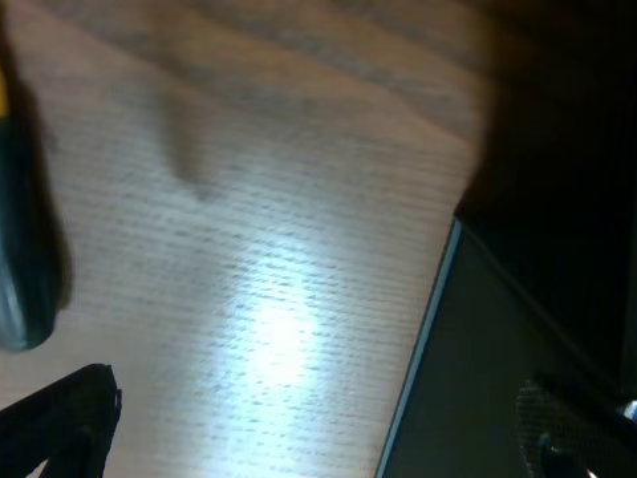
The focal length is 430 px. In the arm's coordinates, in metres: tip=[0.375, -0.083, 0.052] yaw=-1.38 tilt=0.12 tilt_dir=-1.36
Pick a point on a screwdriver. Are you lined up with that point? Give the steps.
Screwdriver: at (12, 240)
Going straight down, the gripper lands at: (296, 253)
Gap right in the image ≈ -0.085 m
Gap up in the image ≈ 0.015 m
Image right, in the arm's axes = (cos(yaw), sin(yaw)) = (cos(-1.38), sin(-1.38)) = (0.190, -0.982)
Image up, in the arm's axes = (-sin(yaw), cos(yaw)) = (0.982, 0.190)
Move = gap right * image right + gap up * image up = -0.085 * (0.190, -0.982) + 0.015 * (0.982, 0.190) = (-0.001, 0.086) m
Target = tip + move = (0.375, -0.083) + (-0.001, 0.086) = (0.374, 0.003) m
Length of the move = sqrt((-0.001)^2 + 0.086^2) = 0.086 m
Lined up (within 0.02 m)? 0.086 >= 0.02, so no
